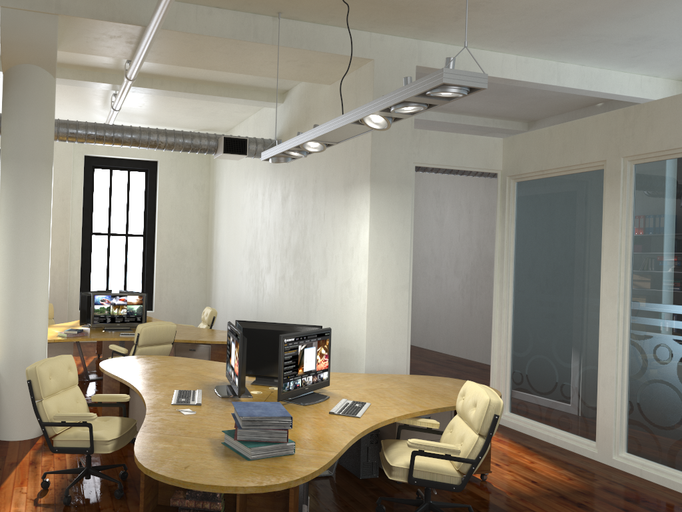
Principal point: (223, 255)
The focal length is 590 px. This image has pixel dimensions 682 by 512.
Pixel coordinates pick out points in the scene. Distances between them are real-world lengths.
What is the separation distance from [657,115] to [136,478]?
5595mm

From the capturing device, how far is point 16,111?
5823 millimetres

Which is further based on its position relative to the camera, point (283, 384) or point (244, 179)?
point (244, 179)

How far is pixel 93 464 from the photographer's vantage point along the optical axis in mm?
5235

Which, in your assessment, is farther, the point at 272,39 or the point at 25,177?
the point at 272,39

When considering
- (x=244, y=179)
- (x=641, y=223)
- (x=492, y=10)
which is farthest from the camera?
(x=244, y=179)

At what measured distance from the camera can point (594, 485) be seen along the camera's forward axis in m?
5.12

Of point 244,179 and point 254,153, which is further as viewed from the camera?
point 244,179

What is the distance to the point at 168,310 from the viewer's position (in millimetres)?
12984

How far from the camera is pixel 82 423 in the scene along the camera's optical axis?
14.3ft

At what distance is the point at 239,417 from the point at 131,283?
17683 mm

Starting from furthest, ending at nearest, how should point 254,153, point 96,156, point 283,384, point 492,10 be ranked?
1. point 96,156
2. point 254,153
3. point 492,10
4. point 283,384

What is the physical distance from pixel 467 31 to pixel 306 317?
13.1 feet

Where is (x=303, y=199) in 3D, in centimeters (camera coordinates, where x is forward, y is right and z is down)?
(833, 113, -79)

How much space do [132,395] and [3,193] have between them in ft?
7.81

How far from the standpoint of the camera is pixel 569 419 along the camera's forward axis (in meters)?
6.18

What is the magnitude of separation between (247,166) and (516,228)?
5.00 m

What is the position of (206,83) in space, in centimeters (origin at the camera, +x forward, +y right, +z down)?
(876, -25, -255)

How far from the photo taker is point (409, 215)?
6752mm

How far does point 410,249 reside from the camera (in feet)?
22.2

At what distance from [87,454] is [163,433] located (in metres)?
0.92

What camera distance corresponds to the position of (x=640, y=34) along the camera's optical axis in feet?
21.1

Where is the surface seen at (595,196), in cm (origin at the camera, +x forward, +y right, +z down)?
(597, 377, -60)
